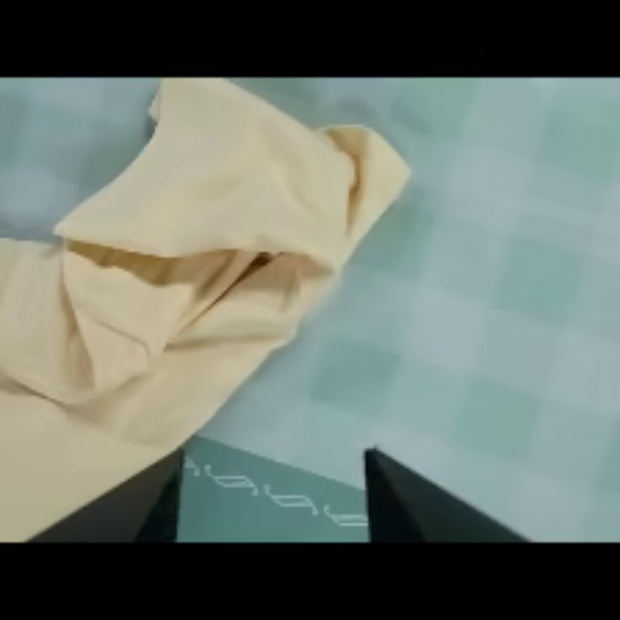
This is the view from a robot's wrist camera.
More than 0.22 m between the camera and pixel column 167, row 145? (Y/N)
=> Y.
From this vantage point, how far off is pixel column 231, row 211? Measure in m.
=> 0.338
Estimate the camera's range to pixel column 546, row 261. Measure in m.
=> 0.343
I'm wondering how far pixel column 546, row 261 is from pixel column 256, row 269. Measure in m.
=> 0.157
Distance from camera to pixel column 402, row 441: does it exceed 0.7 m? (Y/N)
=> N.
how about pixel column 244, row 189, is it farther than 0.1 m from the camera
(Y/N)
=> Y.
